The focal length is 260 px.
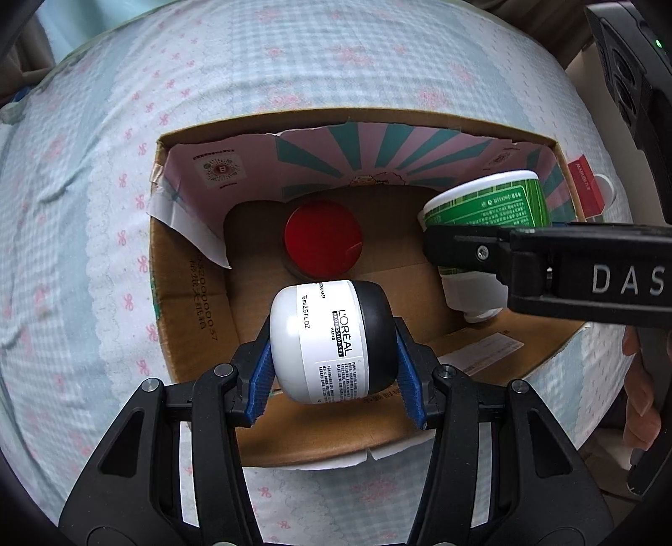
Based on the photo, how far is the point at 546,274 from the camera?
7.2 cm

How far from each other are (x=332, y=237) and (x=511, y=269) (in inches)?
4.66

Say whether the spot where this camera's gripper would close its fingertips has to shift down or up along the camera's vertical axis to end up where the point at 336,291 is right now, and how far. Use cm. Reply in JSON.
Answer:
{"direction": "up", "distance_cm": 2.2}

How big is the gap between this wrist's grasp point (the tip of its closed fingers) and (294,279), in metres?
0.082

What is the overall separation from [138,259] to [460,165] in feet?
1.002

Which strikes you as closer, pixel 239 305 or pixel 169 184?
pixel 169 184

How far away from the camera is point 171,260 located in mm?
118

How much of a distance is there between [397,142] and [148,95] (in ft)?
1.037

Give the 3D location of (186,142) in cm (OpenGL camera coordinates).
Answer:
(-8.1, 6.3, -11.2)

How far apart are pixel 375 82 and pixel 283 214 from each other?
0.670 ft

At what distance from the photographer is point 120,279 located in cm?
18.8

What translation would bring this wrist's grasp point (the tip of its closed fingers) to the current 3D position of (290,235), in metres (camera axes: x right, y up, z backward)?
(-0.031, 0.051, -0.039)

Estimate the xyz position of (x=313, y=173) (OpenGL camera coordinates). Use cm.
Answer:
(-1.6, 6.2, -17.8)

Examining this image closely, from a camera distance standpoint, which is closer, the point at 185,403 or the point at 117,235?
the point at 185,403

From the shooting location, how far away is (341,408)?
144mm

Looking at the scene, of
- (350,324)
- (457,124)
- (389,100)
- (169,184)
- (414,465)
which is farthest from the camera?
(389,100)

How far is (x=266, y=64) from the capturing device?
0.782ft

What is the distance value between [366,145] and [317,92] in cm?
14.5

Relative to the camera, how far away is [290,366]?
0.091 metres

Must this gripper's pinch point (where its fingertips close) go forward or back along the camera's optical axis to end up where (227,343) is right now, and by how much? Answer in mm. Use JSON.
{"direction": "forward", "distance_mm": 34}

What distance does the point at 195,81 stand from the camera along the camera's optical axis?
0.730ft

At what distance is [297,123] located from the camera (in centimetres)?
12.5

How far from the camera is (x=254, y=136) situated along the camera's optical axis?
125 millimetres

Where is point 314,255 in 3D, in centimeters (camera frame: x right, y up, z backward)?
(-1.4, 0.2, -17.3)

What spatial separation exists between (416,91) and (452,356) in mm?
302

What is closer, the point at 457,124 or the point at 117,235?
the point at 457,124

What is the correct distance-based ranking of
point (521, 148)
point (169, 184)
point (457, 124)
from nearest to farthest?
point (169, 184) < point (457, 124) < point (521, 148)
